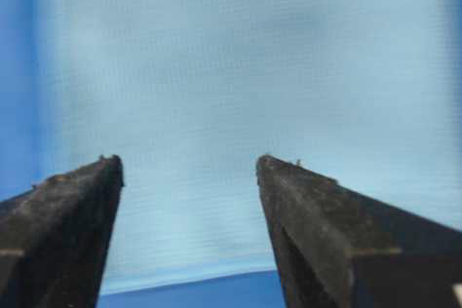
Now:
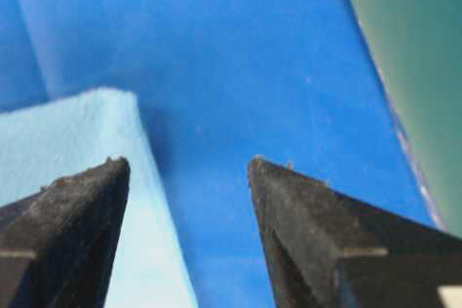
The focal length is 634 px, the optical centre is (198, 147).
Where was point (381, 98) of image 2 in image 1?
out of view
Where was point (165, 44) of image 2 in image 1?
out of view
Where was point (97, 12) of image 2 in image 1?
out of view
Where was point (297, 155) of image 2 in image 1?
out of view
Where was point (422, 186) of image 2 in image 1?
out of view
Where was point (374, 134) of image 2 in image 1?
out of view
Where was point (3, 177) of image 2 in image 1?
out of view
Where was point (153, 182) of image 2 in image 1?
out of view
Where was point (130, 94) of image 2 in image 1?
out of view
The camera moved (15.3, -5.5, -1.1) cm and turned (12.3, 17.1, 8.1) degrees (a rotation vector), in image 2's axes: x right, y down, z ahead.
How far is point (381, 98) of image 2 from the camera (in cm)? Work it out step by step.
Match in image 1: out of view, so can't triangulate
Depth by eye ≈ 33.1 cm
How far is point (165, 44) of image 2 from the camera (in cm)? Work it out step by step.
Match in image 1: out of view, so can't triangulate
Depth by eye ≈ 32.1 cm
